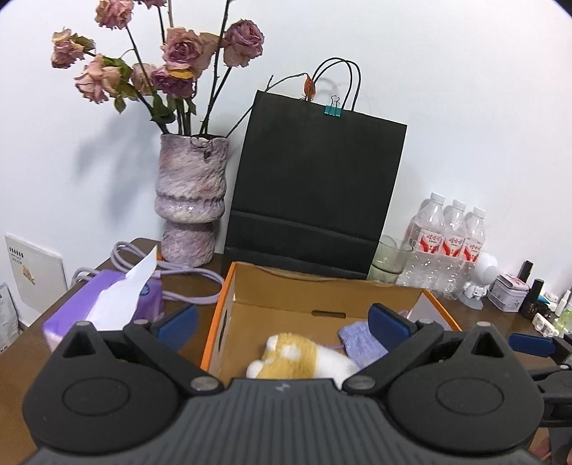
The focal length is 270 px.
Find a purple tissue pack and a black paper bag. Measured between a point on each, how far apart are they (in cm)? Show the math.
Purple tissue pack: pixel (76, 309), depth ≈ 21.9 cm
Black paper bag: pixel (316, 176), depth ≈ 42.2 cm
Gap in the image plane ≈ 33.1 cm
Depth gap = 42.2 − 21.9 = 20.3 cm
Total distance = √(gap in the image plane² + depth gap²) = √(33.1² + 20.3²) = 38.8 cm
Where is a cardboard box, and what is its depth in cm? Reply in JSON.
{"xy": [261, 302], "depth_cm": 42.0}
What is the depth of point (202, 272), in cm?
46.4
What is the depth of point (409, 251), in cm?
49.9
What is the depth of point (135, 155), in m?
0.53
